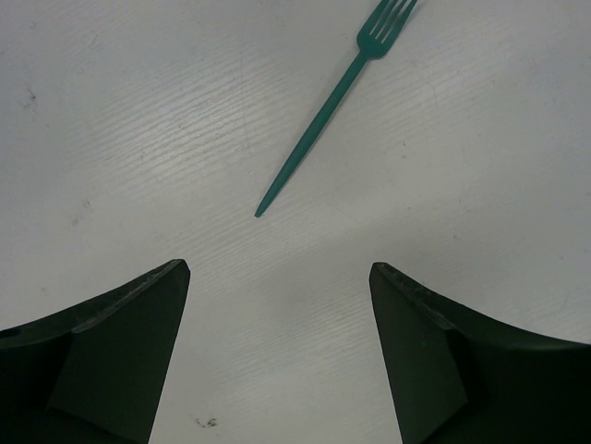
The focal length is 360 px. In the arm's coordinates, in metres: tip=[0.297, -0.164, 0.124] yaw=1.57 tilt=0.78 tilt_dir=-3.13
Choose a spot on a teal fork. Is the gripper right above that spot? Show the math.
Teal fork: at (328, 106)
Where the gripper would land: (285, 236)
Error right in the picture ~ 0.028 m
Error up in the picture ~ 0.089 m
Picture right, in the arm's axes = (cos(yaw), sin(yaw)) = (cos(1.57), sin(1.57)) = (0.001, 1.000)
Picture up, in the arm's axes = (-sin(yaw), cos(yaw)) = (-1.000, 0.001)
Move = error right * picture right + error up * picture up = 0.028 * (0.001, 1.000) + 0.089 * (-1.000, 0.001) = (-0.089, 0.028) m
Target = tip + move = (0.297, -0.164) + (-0.089, 0.028) = (0.208, -0.136) m
Distance to move = sqrt((-0.089)**2 + 0.028**2) = 0.093 m
Lined up (within 0.02 m)? 0.093 >= 0.02, so no
